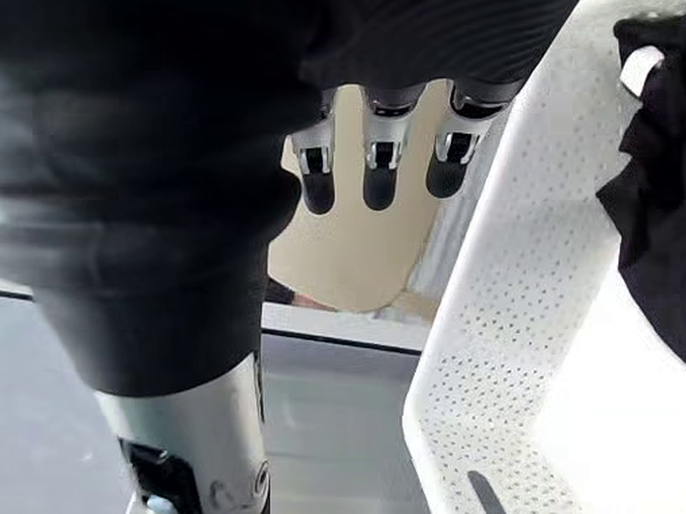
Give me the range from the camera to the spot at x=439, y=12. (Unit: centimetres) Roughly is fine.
7

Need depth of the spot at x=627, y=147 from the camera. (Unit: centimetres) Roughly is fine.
33

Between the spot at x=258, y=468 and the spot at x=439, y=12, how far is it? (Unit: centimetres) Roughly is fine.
8

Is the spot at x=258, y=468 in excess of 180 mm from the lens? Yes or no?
no

